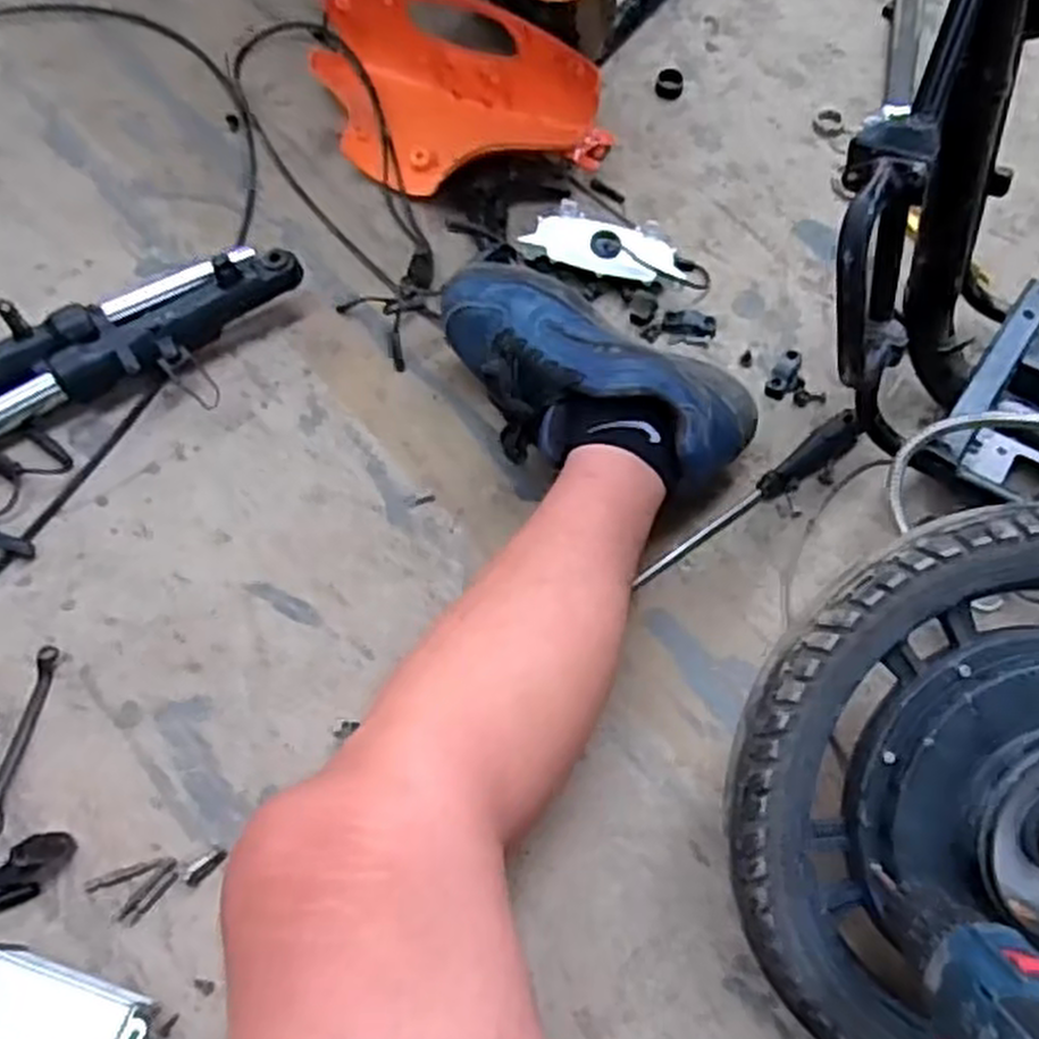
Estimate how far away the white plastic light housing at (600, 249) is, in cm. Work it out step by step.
Opposite edges: (518, 236), (704, 283)
True size ≈ 18.1 cm
Apparent size = sqrt((704 - 518)^2 + (283 - 236)^2) = 192 px
Focal length ≈ 890 px
Depth = focal length * true size / apparent size = 890 * 18.1 / 192 = 83.9 cm
